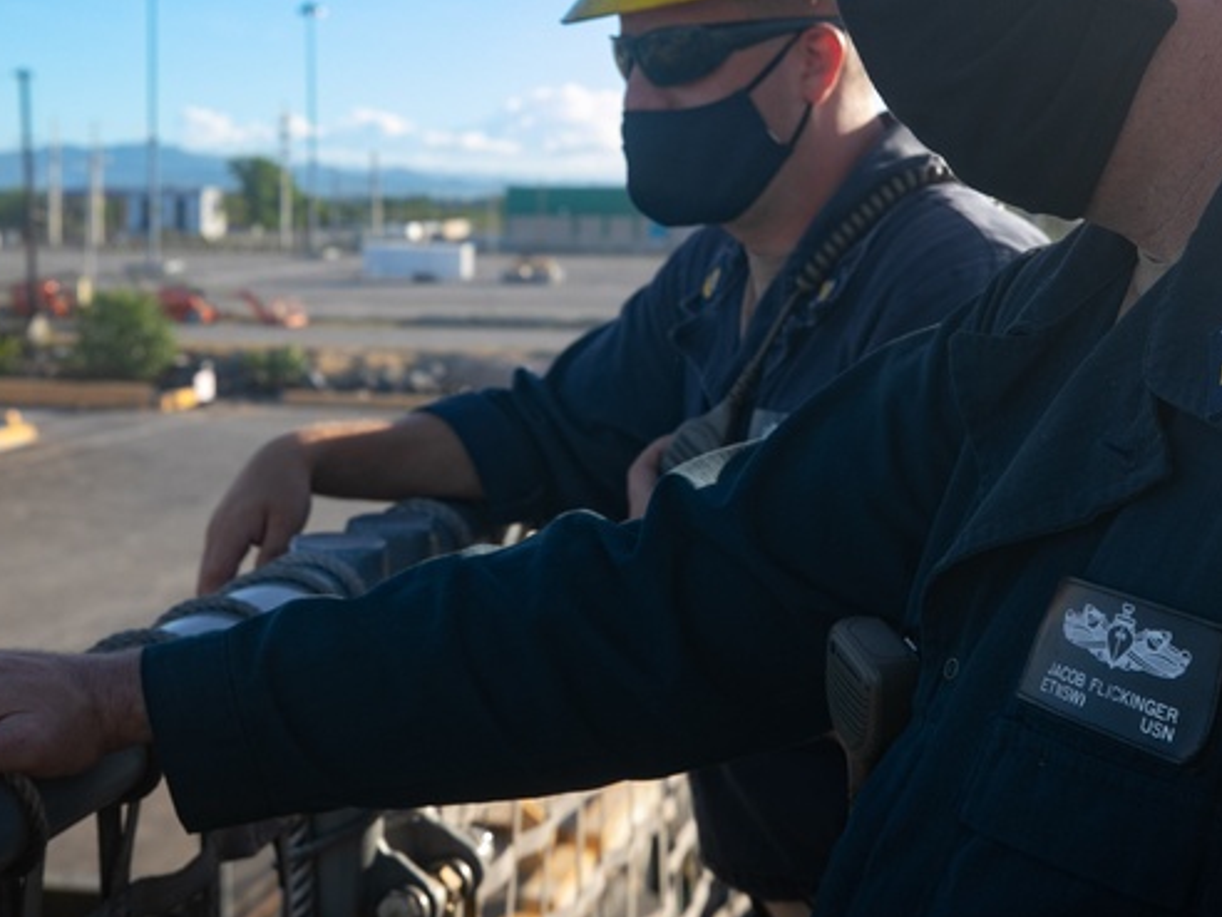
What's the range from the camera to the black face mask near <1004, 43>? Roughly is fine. 33 inches.
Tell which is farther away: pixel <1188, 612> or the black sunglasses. The black sunglasses.
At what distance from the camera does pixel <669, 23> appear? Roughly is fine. 54 inches.
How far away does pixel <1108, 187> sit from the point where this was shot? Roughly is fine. 33 inches.
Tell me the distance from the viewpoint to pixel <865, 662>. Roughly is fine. 33 inches.
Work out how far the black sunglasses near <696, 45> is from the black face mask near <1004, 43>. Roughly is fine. 20 inches.
